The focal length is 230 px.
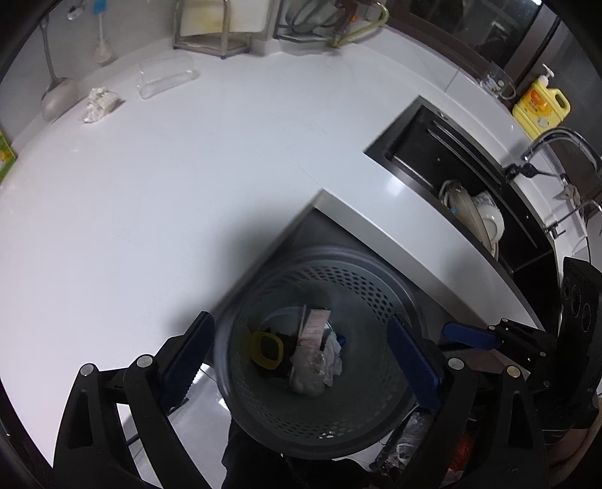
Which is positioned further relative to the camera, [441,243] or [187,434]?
[187,434]

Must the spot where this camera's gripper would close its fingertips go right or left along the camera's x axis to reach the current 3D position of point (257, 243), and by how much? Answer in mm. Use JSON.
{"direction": "left", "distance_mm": 38}

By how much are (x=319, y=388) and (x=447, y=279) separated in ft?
1.02

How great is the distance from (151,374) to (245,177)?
19.9 centimetres

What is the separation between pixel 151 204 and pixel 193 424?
2.964 feet

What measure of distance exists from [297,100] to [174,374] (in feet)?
1.21

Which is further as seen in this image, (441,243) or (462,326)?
(441,243)

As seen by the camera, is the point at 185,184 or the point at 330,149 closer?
the point at 185,184

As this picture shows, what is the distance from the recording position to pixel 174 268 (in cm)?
17.0

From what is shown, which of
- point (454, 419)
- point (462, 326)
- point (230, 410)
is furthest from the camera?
point (230, 410)

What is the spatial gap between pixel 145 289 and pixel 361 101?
0.44m

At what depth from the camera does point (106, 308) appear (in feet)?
0.46

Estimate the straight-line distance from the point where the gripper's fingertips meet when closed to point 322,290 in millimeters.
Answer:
269

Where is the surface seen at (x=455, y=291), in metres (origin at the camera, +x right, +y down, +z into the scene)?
(0.182, 0.047, 0.225)

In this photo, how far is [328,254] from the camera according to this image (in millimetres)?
280

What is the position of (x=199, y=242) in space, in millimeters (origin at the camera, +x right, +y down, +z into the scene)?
(-87, -8, 184)

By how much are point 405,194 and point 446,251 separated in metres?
0.09

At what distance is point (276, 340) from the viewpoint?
0.40 m

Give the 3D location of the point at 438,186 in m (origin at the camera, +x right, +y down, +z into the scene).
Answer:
(0.411, -0.194, 0.585)

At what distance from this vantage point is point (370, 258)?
0.922 ft

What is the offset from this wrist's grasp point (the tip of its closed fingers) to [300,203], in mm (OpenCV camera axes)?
(-1, -82, 92)

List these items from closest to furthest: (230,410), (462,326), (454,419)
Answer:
(454,419) < (462,326) < (230,410)

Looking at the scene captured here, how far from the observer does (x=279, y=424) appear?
0.771ft

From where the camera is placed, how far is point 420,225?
0.823 ft

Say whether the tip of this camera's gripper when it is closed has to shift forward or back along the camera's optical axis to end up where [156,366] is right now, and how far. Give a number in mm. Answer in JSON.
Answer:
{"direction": "back", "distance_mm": 64}

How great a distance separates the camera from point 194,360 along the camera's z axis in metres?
0.09

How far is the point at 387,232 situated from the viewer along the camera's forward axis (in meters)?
0.23
